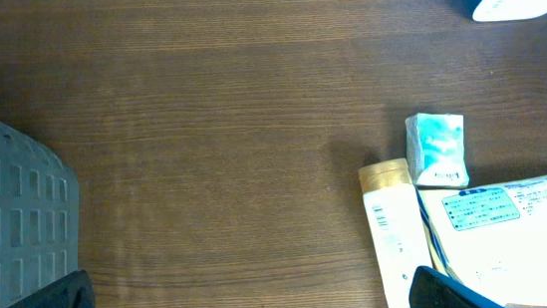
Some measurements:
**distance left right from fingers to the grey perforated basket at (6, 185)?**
17.2 cm left, approximately.

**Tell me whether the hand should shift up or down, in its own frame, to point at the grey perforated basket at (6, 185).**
Go down.

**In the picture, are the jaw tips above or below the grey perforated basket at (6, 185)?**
In the picture, the jaw tips are below the grey perforated basket at (6, 185).

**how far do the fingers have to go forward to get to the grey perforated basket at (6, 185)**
Around 12.4 cm to go.

